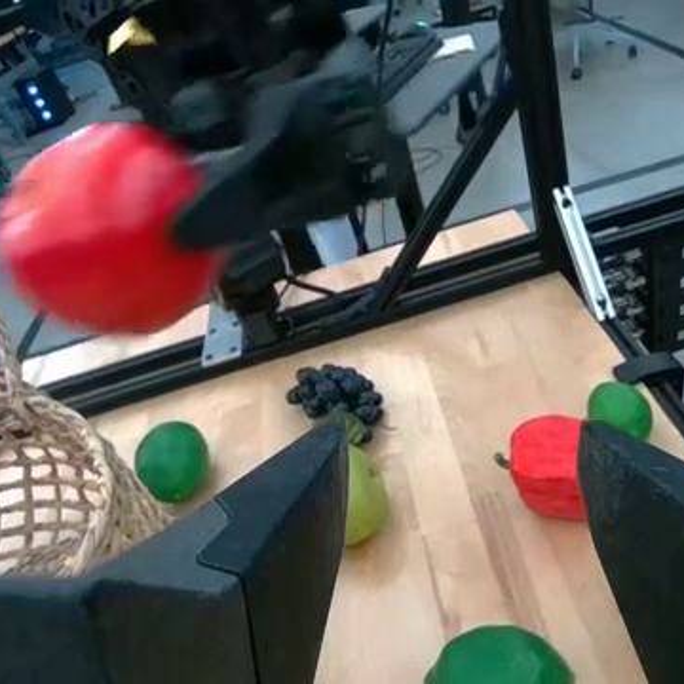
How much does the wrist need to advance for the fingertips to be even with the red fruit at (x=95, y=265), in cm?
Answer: 11.3cm more.
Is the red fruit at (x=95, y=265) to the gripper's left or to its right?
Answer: It's left for the red fruit at (x=95, y=265).
